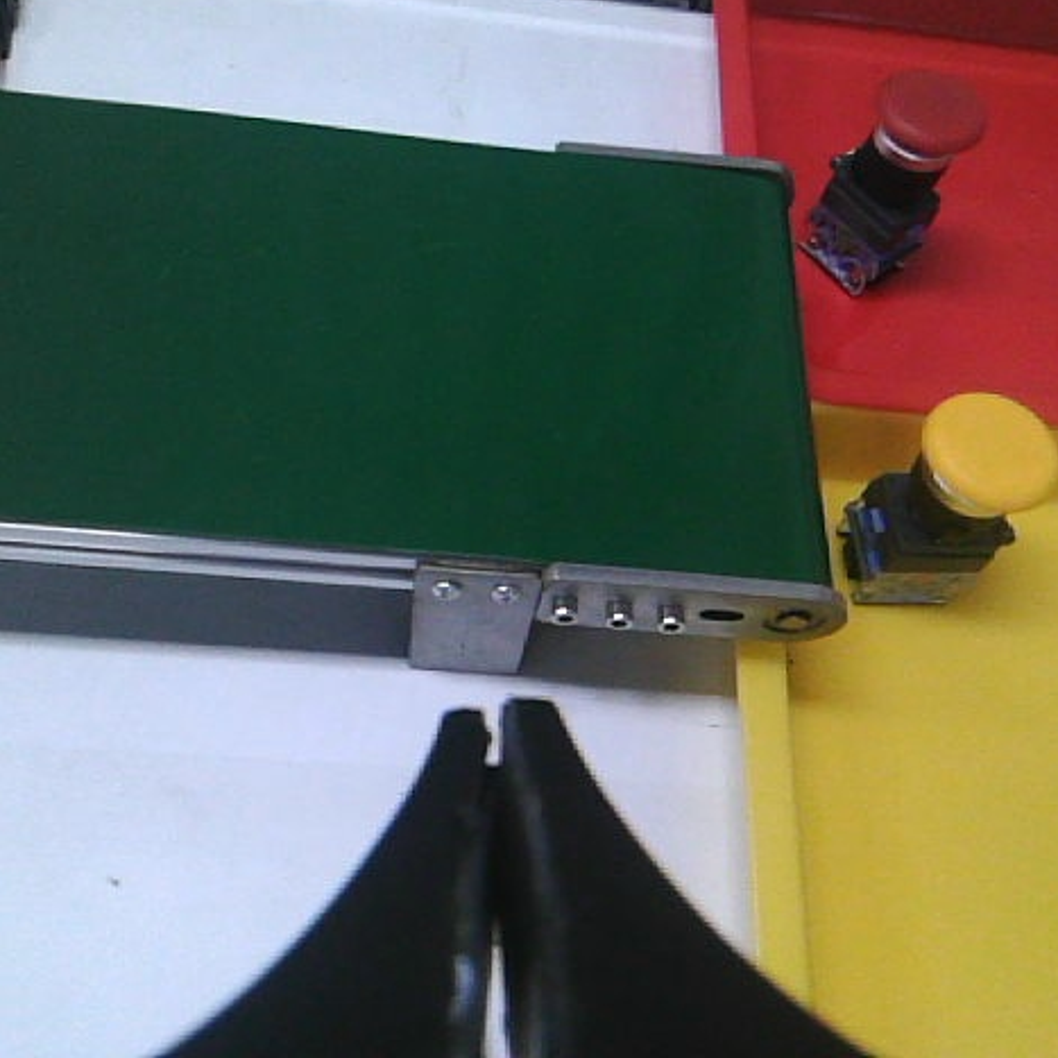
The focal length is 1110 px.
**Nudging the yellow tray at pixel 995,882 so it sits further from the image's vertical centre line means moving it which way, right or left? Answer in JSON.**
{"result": "right"}

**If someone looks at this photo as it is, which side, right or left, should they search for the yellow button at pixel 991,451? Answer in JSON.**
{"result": "right"}

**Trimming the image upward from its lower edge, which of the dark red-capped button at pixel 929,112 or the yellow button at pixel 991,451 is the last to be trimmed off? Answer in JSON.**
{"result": "the dark red-capped button"}

